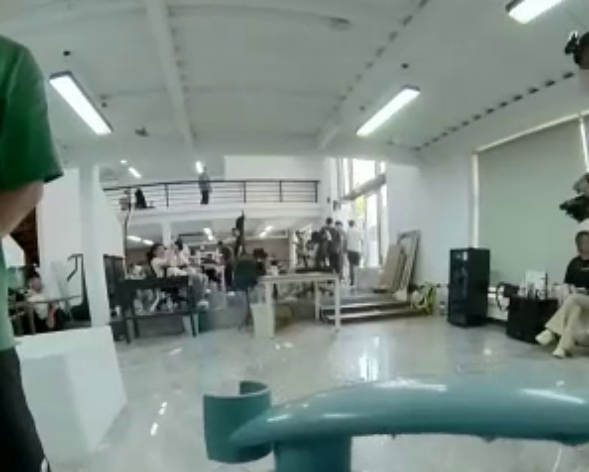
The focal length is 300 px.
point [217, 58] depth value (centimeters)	287.1
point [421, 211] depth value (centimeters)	541.6
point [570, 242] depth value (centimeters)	276.0
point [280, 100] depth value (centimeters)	375.6
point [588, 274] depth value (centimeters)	225.9
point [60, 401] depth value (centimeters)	113.9
